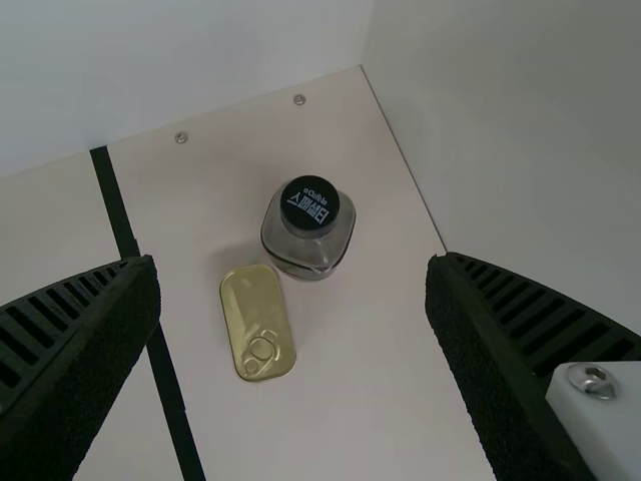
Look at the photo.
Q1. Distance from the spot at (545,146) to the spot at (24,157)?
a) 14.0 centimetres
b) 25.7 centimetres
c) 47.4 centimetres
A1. c

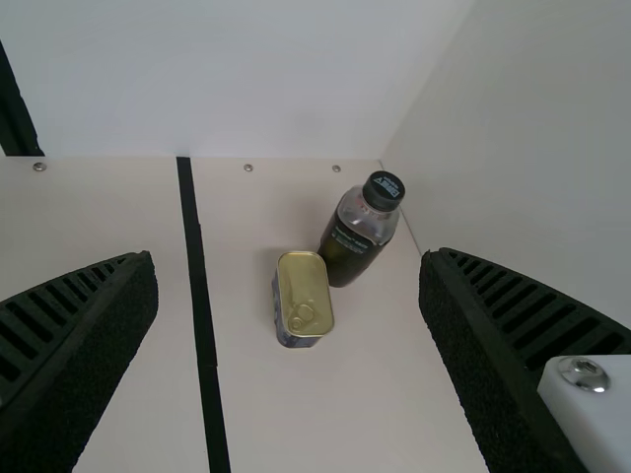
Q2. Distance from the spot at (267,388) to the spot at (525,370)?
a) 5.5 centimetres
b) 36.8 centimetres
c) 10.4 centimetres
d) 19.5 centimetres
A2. b

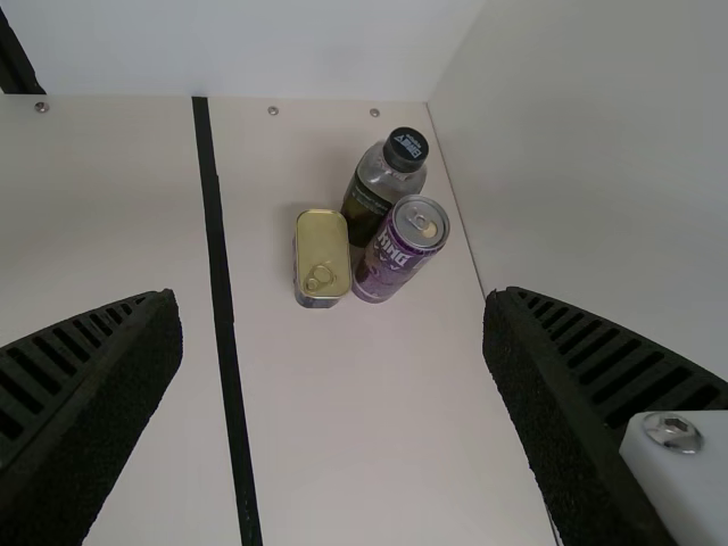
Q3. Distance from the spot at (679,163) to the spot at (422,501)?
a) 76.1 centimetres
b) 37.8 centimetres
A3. b

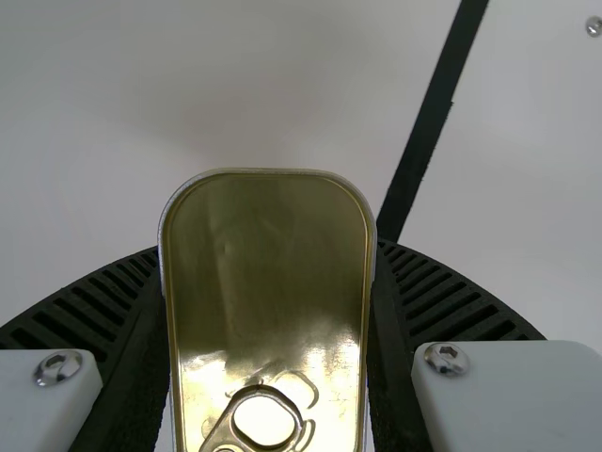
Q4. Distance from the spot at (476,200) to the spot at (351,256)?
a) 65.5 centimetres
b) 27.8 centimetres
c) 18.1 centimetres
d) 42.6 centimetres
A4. c

